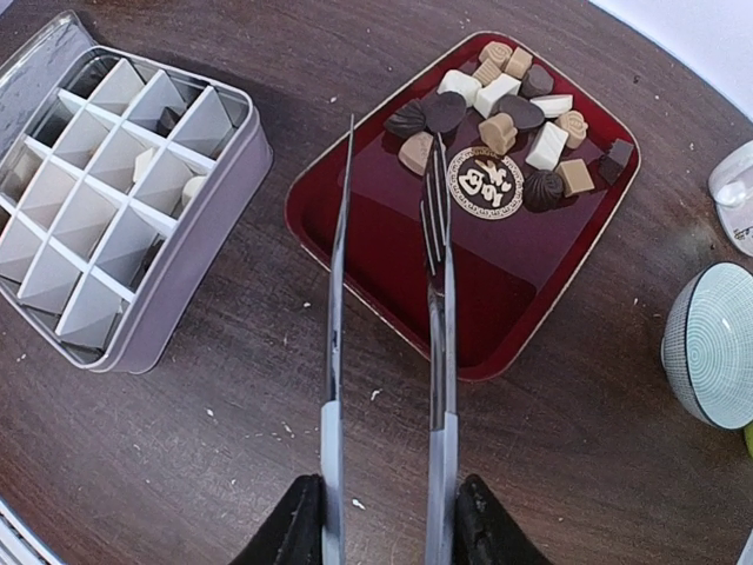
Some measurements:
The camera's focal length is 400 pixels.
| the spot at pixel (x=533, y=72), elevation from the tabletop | 0.021m. |
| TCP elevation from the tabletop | 0.135m. |
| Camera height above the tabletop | 0.237m. |
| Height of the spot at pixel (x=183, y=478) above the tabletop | 0.000m. |
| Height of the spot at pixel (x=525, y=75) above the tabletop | 0.016m. |
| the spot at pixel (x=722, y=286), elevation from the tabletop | 0.041m. |
